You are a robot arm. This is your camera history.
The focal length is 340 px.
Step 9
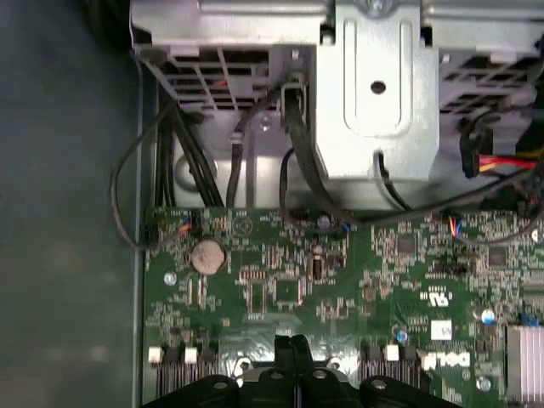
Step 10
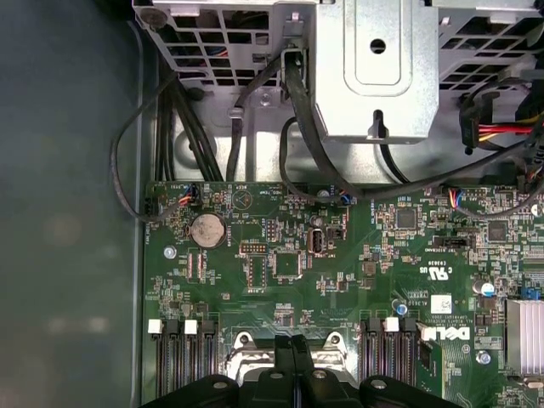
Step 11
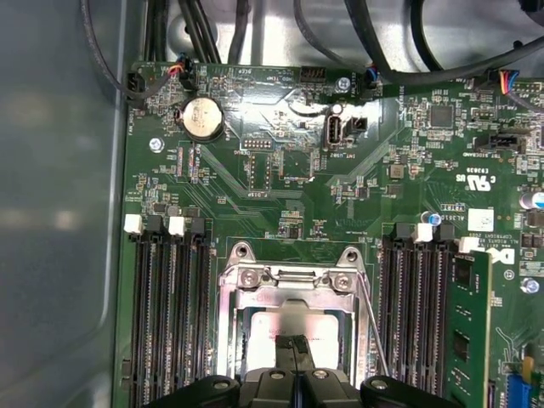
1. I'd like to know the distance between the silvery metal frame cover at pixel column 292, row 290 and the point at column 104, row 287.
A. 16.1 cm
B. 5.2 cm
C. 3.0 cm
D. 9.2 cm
D
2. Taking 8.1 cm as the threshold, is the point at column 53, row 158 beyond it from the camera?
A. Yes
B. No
A
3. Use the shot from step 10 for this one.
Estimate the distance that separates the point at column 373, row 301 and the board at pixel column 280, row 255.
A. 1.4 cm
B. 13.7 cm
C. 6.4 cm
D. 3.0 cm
C
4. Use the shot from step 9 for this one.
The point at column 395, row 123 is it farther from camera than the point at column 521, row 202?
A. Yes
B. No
B
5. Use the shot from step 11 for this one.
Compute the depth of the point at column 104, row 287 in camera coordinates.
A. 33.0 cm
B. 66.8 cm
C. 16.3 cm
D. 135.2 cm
C
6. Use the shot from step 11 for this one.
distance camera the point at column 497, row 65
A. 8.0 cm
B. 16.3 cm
B
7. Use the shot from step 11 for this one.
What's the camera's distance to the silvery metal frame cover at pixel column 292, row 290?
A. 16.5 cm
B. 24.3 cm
A
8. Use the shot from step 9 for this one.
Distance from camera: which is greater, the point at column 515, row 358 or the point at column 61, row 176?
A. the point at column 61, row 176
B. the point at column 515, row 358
B
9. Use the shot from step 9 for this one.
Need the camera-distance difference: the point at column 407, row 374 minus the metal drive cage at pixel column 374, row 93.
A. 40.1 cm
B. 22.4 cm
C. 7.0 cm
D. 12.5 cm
C
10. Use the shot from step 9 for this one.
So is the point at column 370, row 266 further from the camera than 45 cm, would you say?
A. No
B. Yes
A
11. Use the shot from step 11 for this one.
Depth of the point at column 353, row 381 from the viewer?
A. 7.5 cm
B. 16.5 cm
B
